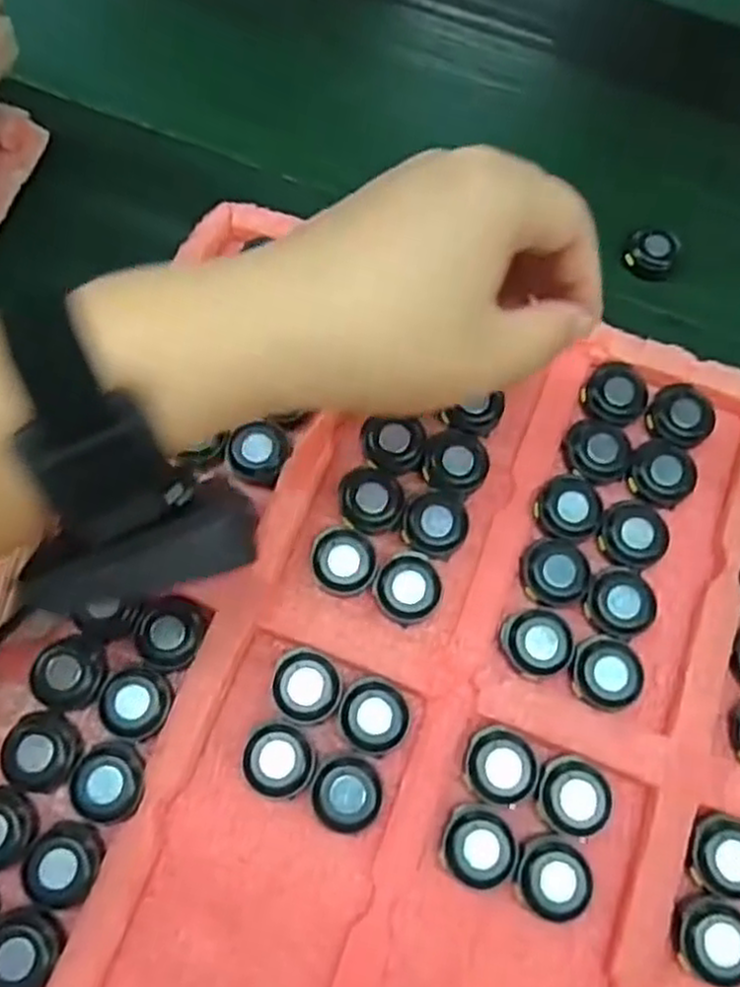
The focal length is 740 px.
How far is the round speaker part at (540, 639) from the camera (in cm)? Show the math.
Endpoints: (498, 643), (573, 643)
Real size ≈ 3.2 cm
Apparent size = 573 - 498 = 75 px
Distance from the camera = focal length × real size / apparent size = 740 × 3.2 / 75 = 31.6 cm
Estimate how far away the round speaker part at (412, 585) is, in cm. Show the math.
Endpoints: (408, 554), (408, 624)
Real size ≈ 3.1 cm
Apparent size = 624 - 554 = 70 px
Distance from the camera = focal length × real size / apparent size = 740 × 3.1 / 70 = 32.8 cm
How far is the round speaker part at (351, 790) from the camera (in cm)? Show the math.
Endpoints: (348, 756), (347, 834)
Real size ≈ 3.2 cm
Apparent size = √((348 - 347)² + (834 - 756)²) = 78 px
Distance from the camera = focal length × real size / apparent size = 740 × 3.2 / 78 = 30.4 cm
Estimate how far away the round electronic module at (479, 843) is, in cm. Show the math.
Endpoints: (479, 807), (480, 890)
Real size ≈ 3.3 cm
Apparent size = √((480 - 479)² + (890 - 807)²) = 83 px
Distance from the camera = focal length × real size / apparent size = 740 × 3.3 / 83 = 29.4 cm
